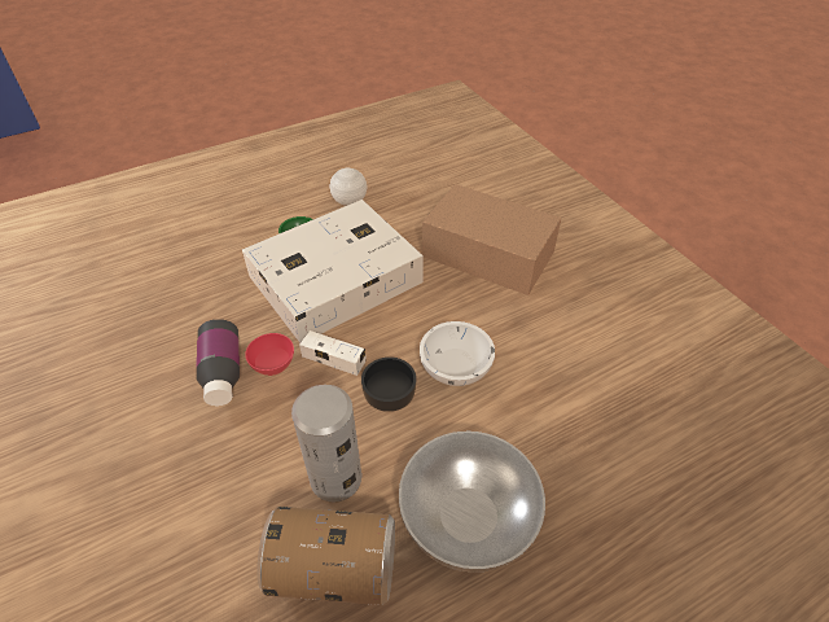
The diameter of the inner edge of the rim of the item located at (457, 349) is 7.8 centimeters.
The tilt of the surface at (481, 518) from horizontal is 0°.
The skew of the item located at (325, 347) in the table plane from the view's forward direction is 67°.
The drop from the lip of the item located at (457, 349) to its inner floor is 2.8 centimeters.
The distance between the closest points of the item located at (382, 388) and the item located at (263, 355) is 8.7 centimeters.
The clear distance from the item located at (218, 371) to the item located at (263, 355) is 0.7 centimeters.
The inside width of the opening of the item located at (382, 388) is 5.6 centimeters.
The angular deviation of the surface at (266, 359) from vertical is 89°.
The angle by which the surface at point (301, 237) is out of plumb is 90°.
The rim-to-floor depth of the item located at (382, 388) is 1.8 centimeters.
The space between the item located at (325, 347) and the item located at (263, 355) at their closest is 0.7 centimeters.
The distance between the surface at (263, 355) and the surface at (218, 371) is 7.2 centimeters.
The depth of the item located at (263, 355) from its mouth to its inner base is 1.8 centimeters.
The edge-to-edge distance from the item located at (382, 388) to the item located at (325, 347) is 1.2 centimeters.
